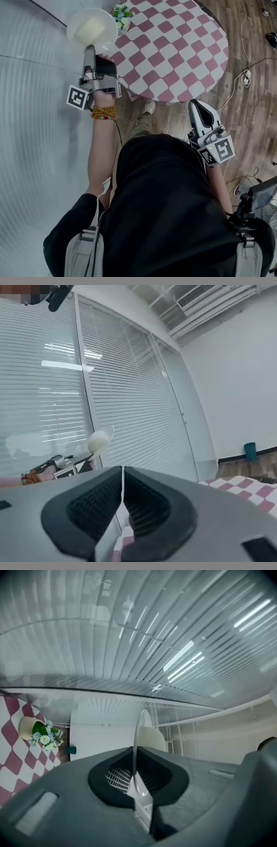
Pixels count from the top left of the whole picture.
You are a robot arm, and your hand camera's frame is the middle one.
The depth gap between the plate at column 98, row 441 and the farther surface at column 225, row 420 is 170.6 cm.
Depth comparison of the surface at column 163, row 428 and the surface at column 189, row 310: the farther is the surface at column 189, row 310.
Checking the surface at column 217, row 357 against the surface at column 70, row 349, the farther from the camera turns out to be the surface at column 217, row 357.
The estimated depth of the surface at column 116, row 461 from the camera is 65.7 cm.
The distance between the camera and the surface at column 77, row 325 comes out to 62.8 cm.
